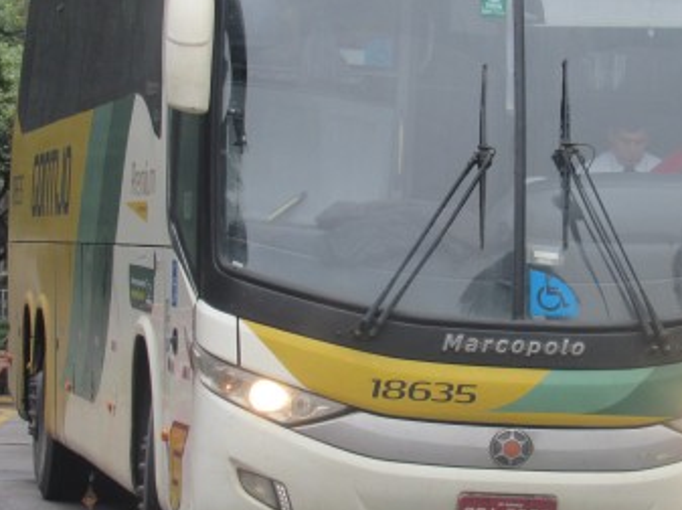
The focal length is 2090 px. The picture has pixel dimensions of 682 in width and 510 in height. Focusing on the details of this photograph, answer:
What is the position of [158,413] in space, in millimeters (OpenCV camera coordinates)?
(-821, 716, 9463)

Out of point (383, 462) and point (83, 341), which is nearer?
point (383, 462)

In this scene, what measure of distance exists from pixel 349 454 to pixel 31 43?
9.12 meters

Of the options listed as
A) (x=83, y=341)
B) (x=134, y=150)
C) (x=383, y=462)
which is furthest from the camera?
(x=83, y=341)

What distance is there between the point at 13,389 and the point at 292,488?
28.9 feet

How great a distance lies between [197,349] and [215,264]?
1.22ft

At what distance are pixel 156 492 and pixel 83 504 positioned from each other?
5272 mm

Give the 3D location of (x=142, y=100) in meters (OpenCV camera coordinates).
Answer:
(-0.99, -0.78, 10.48)

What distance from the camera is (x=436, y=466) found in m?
7.98

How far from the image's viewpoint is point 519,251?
8.14m

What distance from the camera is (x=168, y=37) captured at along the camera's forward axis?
8351 millimetres

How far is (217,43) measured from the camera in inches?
333

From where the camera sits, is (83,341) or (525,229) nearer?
(525,229)

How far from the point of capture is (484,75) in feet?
27.5

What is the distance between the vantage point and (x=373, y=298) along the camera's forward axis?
805cm

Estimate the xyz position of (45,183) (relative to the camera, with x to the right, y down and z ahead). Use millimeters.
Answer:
(-2072, -505, 14703)

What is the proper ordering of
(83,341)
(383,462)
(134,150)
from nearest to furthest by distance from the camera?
(383,462) → (134,150) → (83,341)

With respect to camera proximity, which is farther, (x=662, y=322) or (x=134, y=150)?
(x=134, y=150)

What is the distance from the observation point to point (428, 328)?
26.3ft

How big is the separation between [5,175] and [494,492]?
1414 inches

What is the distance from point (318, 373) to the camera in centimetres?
800

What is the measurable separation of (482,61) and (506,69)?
4.1 inches

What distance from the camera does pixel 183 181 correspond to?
8910 mm
